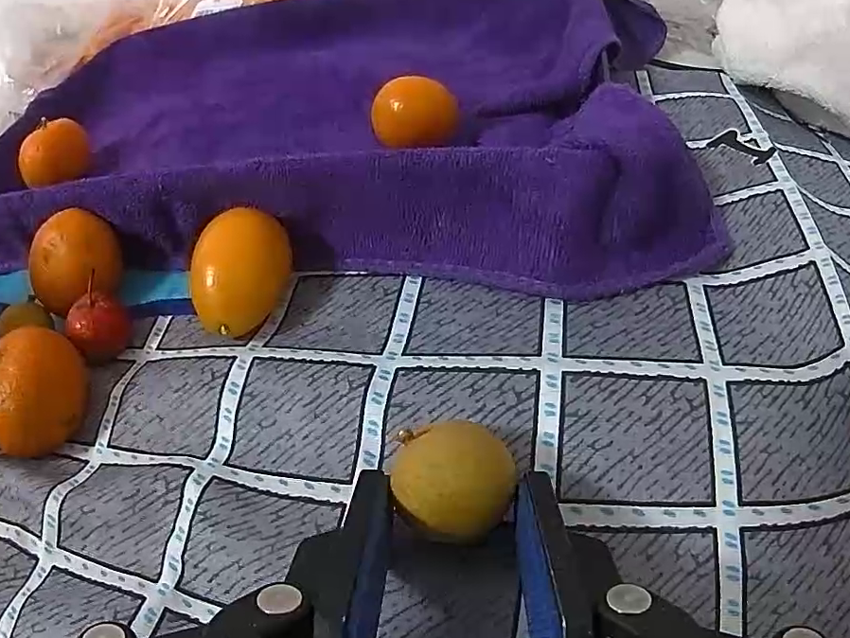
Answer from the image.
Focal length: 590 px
the yellowish fruit at (454,471) width (real) (cm): 2.5
distant one of the oval orange fruit at (239,262), the white cloth at (812,18): white cloth
distance from camera to the yellowish fruit at (454,471) (cm): 11.0
